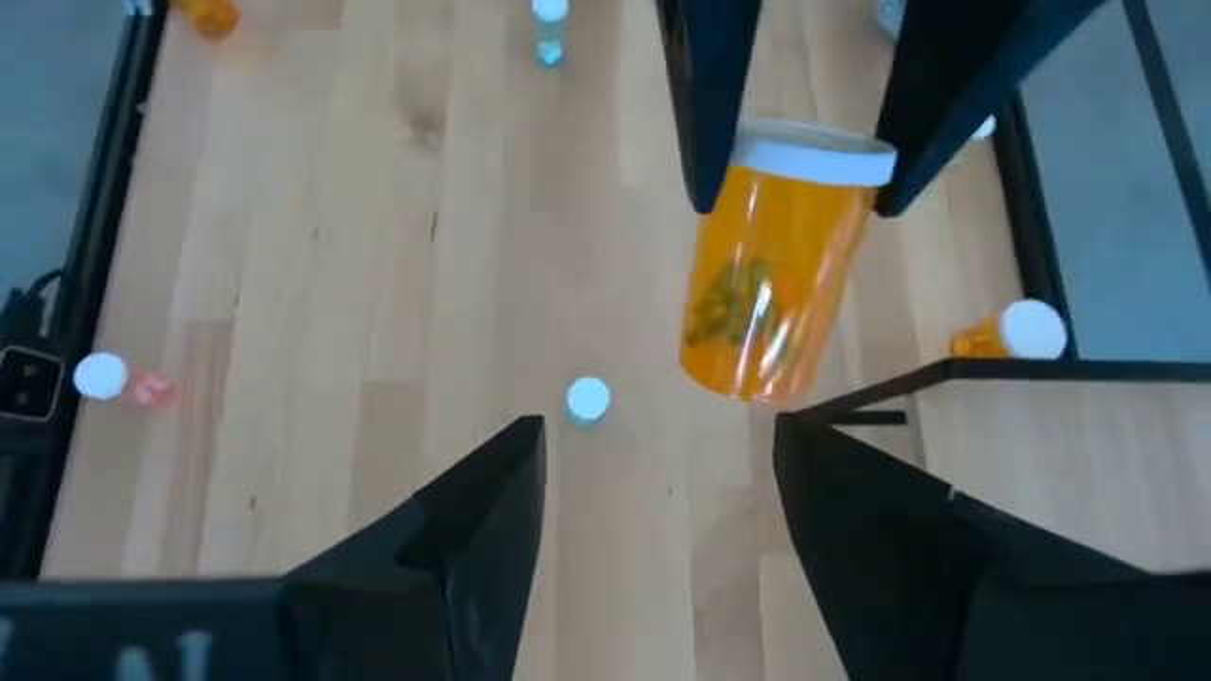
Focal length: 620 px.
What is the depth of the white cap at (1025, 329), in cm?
45.1
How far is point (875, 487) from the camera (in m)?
0.075
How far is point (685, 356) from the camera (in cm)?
17.5
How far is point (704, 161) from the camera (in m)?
0.138
